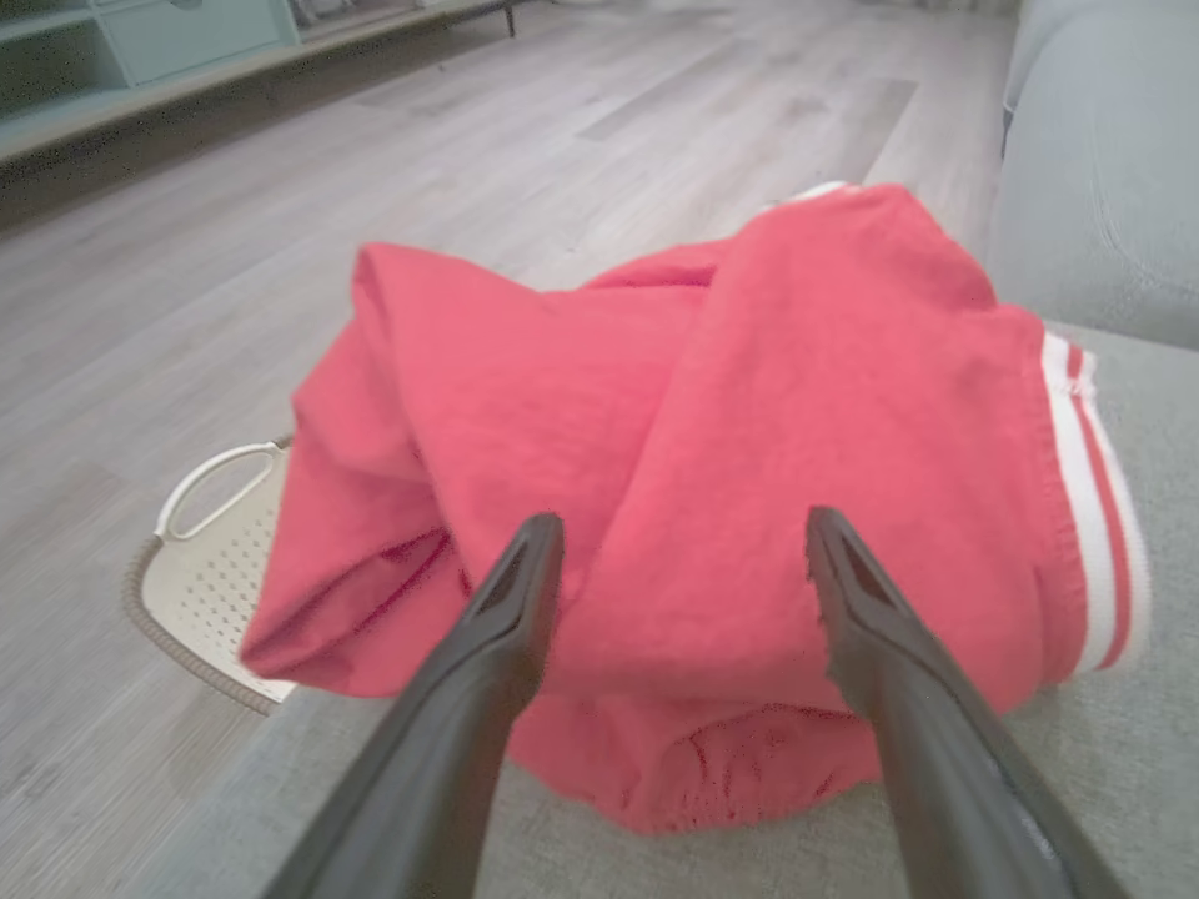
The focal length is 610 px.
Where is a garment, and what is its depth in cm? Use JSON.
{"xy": [789, 370], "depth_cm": 12.8}
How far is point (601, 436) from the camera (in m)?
0.114
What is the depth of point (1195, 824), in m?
0.138
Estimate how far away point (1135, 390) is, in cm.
25.9
